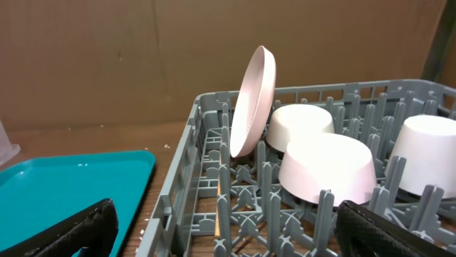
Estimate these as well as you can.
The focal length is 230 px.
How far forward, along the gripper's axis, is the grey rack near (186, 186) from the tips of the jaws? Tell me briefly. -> Roughly 6.5 inches ahead of the tips.
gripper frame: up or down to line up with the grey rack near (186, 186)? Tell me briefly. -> Move down.
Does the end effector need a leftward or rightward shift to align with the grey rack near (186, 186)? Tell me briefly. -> Easy: left.
